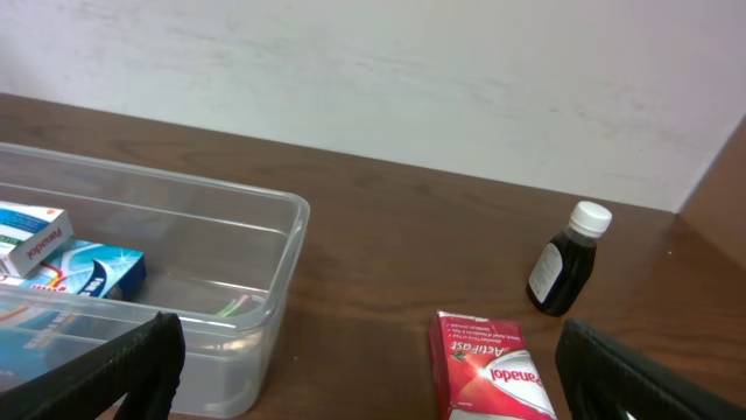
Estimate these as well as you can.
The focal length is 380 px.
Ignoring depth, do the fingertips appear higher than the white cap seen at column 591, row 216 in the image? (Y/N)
N.
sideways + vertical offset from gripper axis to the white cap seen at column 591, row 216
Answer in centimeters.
It's 18.9 centimeters to the right and 6.9 centimeters down in the gripper's frame.
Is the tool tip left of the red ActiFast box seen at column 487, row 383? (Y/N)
Y
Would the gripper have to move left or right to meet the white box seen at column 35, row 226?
Should be left.
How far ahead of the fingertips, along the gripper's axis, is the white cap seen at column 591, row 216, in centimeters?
I'd say 22.1 centimeters.
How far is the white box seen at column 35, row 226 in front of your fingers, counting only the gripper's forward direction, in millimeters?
Around 160 millimeters to go.
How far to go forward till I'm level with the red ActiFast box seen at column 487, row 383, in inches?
4.3 inches forward.
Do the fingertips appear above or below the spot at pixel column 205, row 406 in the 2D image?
In the 2D image, the fingertips are above the spot at pixel column 205, row 406.
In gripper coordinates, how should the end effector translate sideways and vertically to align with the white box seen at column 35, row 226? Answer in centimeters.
To center the white box seen at column 35, row 226 on the tool axis, the gripper moves 23.6 centimeters to the left and 5.0 centimeters down.
